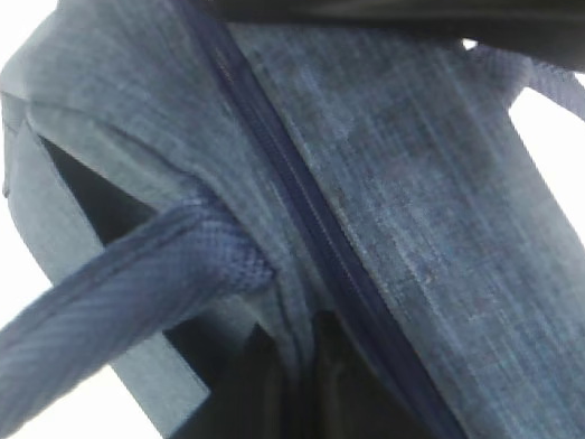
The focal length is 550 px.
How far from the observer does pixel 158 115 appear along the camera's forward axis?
98 mm

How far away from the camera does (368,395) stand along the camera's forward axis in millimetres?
87

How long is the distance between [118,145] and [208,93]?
0.062ft

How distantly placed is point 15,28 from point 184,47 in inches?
7.72

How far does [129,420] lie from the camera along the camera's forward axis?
27.3 cm

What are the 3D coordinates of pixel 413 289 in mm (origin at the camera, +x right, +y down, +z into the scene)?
(21, 12, 95)

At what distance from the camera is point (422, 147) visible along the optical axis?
3.67 inches

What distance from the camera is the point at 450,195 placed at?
93 millimetres

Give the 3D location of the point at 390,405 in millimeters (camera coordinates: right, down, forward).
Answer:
(15, 28, 84)

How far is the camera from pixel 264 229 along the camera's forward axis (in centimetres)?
9.7

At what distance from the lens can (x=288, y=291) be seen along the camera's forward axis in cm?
9.8

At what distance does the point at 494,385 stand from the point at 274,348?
3.8 cm

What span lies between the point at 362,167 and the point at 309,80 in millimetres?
18

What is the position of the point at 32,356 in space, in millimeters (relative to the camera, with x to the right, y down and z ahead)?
(-43, 23, 93)

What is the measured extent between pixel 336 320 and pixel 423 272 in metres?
0.018

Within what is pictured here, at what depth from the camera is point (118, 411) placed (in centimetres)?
27.1

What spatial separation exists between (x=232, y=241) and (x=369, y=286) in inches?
1.00

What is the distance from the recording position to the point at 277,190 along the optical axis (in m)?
0.098
